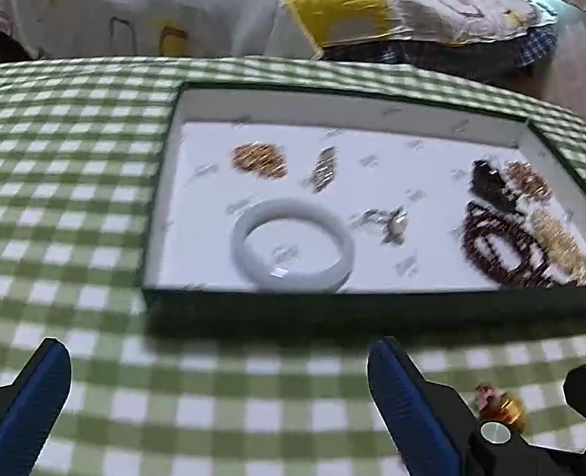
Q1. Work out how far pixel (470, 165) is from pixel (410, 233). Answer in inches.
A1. approximately 4.9in

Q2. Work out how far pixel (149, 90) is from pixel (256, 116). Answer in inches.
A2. approximately 4.4in

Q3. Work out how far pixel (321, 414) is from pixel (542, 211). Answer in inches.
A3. approximately 9.4in

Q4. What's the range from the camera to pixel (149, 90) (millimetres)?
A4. approximately 371mm

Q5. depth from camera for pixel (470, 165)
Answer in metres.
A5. approximately 0.349m

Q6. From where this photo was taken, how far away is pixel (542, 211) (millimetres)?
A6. approximately 300mm

